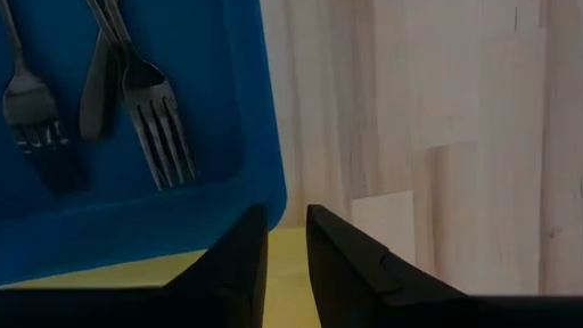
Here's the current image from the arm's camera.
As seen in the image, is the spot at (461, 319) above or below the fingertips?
below

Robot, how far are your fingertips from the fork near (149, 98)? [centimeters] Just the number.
12.8

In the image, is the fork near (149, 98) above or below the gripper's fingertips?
above

